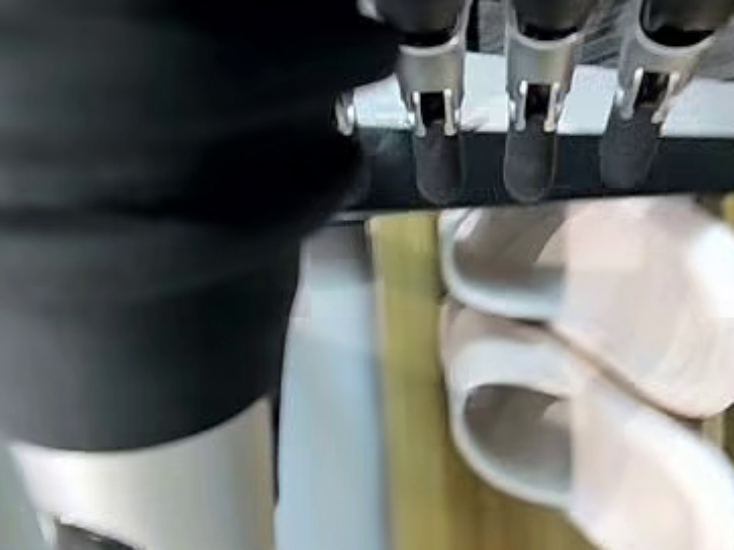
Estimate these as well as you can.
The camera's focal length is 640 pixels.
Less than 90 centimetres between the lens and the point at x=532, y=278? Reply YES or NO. YES
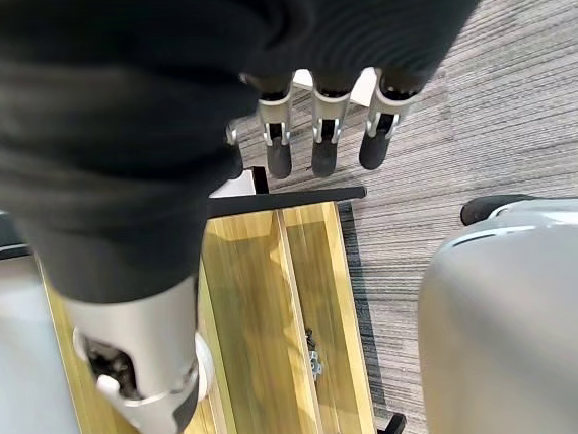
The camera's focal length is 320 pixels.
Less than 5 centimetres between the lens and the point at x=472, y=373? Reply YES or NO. NO
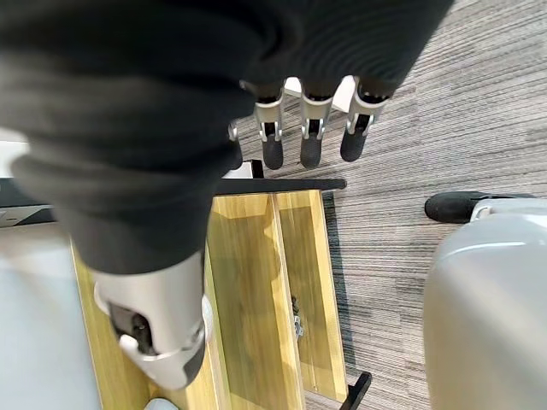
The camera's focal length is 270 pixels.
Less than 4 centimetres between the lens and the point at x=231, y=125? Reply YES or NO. NO
